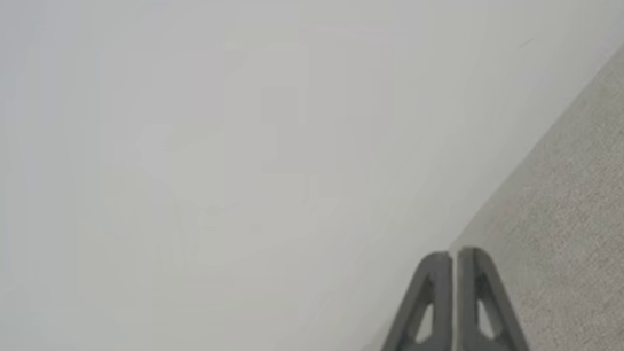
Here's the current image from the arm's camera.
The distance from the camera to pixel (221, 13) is 597 millimetres.
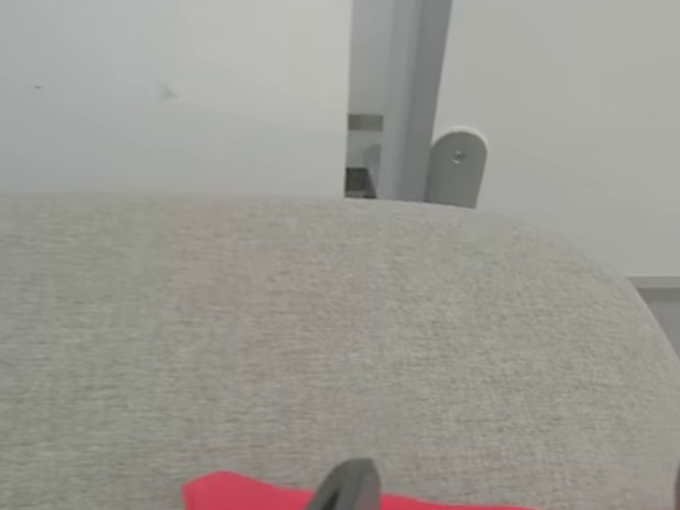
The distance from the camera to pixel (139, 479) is 264 millimetres.
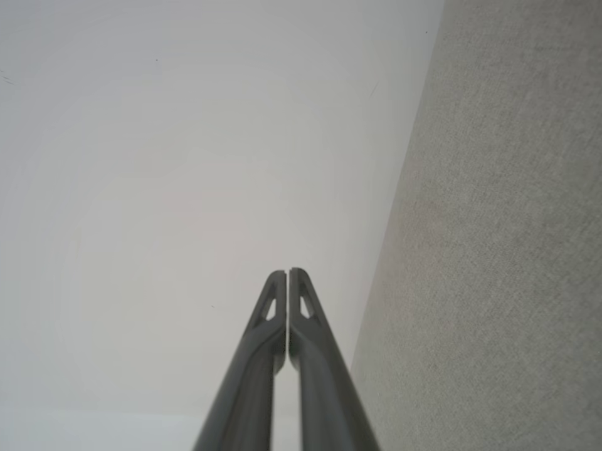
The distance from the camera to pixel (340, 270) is 699 millimetres.
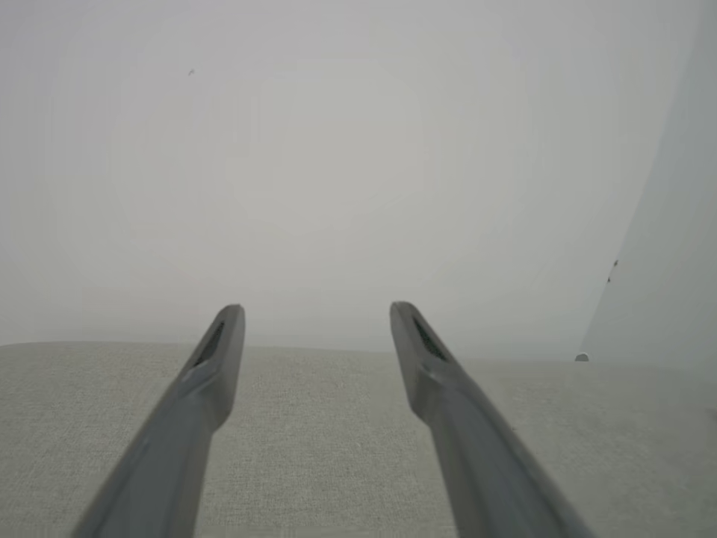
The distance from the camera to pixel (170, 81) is 454 millimetres.
